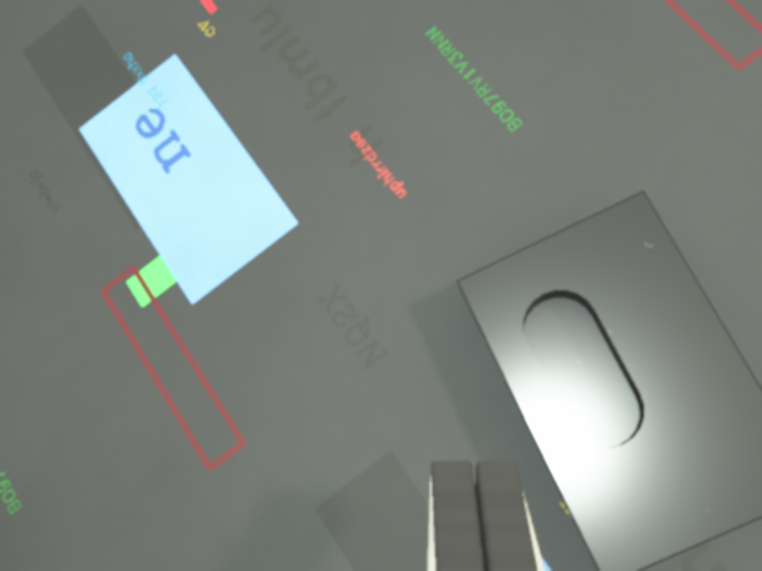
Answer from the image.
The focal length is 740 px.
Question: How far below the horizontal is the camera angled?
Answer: 73 deg

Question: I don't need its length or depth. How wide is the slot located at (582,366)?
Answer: 16 millimetres

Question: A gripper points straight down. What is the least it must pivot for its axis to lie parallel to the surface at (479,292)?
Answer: 90 deg

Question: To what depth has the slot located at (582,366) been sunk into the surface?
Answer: 9 millimetres

